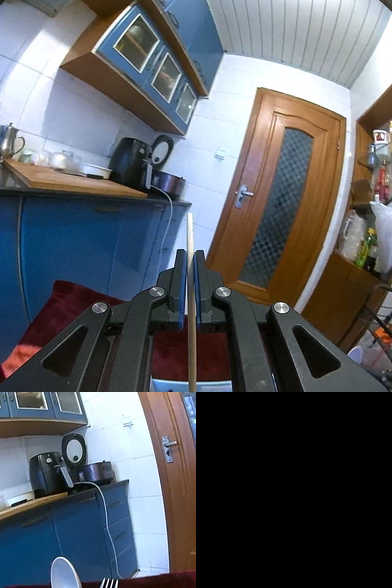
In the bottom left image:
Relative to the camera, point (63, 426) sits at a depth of 152 cm.
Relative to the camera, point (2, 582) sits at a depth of 65 cm.
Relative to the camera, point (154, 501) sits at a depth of 144 cm.
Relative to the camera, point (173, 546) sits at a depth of 136 cm.
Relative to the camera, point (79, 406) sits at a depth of 157 cm.
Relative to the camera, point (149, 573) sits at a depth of 153 cm.
